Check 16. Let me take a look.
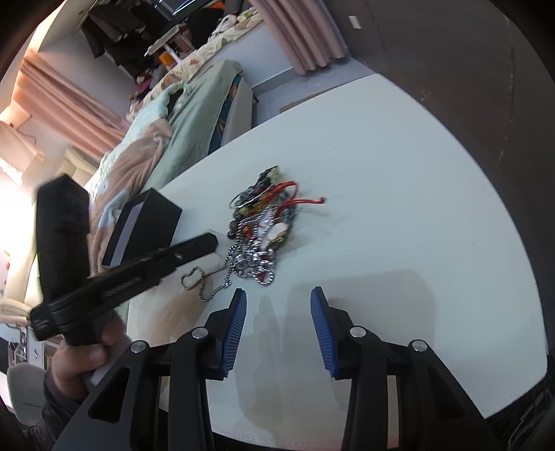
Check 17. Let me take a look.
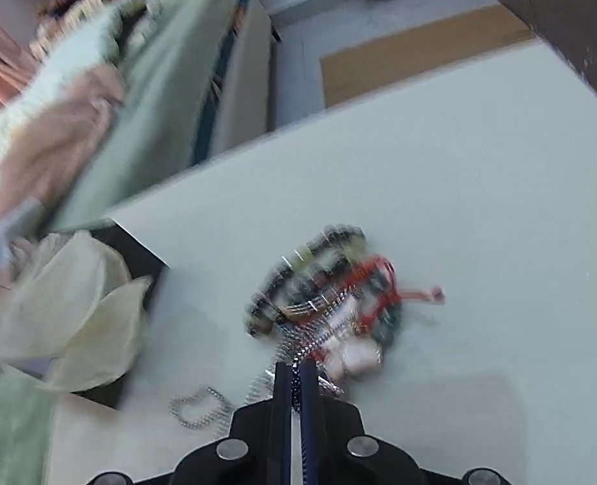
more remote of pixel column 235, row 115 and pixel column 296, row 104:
Pixel column 296, row 104
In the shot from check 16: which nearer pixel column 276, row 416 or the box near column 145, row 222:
Pixel column 276, row 416
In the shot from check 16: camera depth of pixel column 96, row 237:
36.1 cm
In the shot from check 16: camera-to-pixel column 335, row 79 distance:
108.4 cm
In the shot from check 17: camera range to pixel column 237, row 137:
80.2 cm
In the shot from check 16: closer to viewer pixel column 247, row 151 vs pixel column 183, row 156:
Pixel column 247, row 151
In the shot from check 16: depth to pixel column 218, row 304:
17.9 cm
